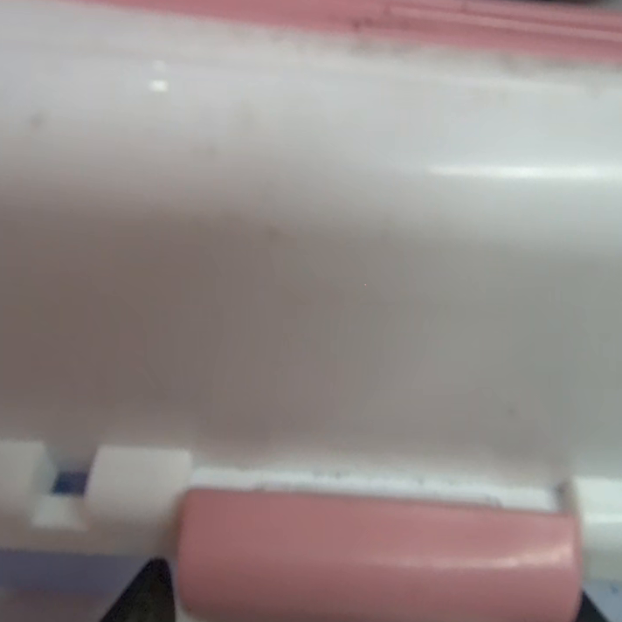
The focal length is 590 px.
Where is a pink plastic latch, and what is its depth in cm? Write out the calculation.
Location: (440, 544)
Edges: (176, 555), (581, 577)
Span in the image = √((581 − 176)² + (577 − 555)²) = 406 px
Physical span ≈ 4.4 cm
Depth = focal length × physical span ÷ span in the image = 590 × 4.4 ÷ 406 = 6.4 cm
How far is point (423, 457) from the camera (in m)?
0.067
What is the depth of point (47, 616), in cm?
13.3
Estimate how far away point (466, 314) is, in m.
0.057
